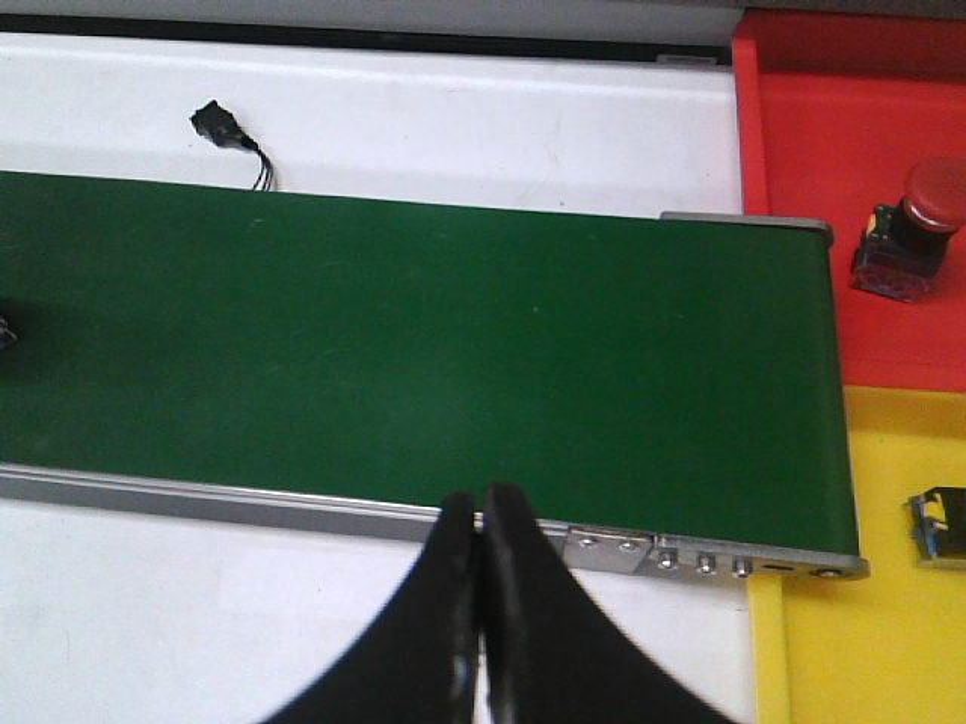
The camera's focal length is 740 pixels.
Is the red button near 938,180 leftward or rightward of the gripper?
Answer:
Right, I think.
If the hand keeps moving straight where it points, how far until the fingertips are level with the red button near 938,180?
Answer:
10.0 inches in the pointing direction.
